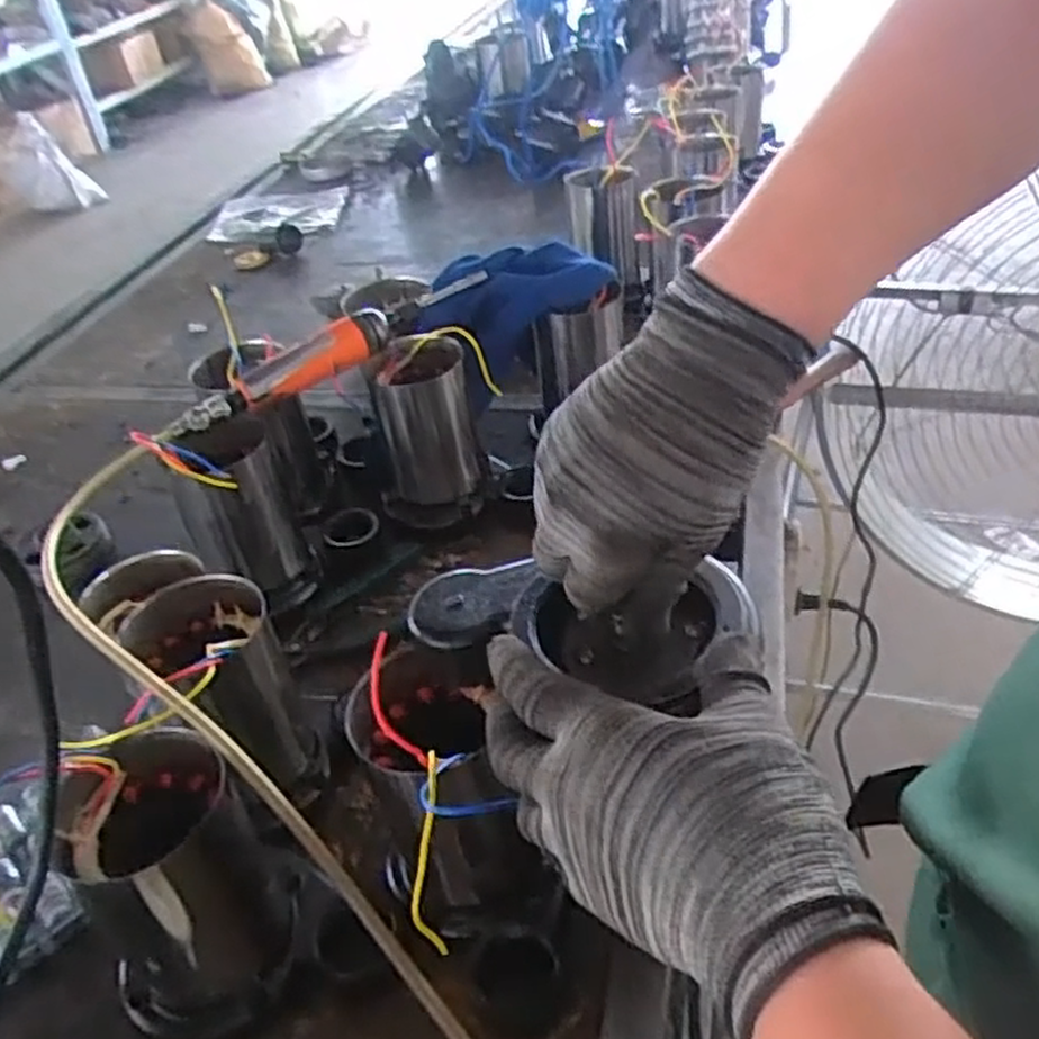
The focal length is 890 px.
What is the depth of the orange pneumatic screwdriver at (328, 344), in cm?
79.2
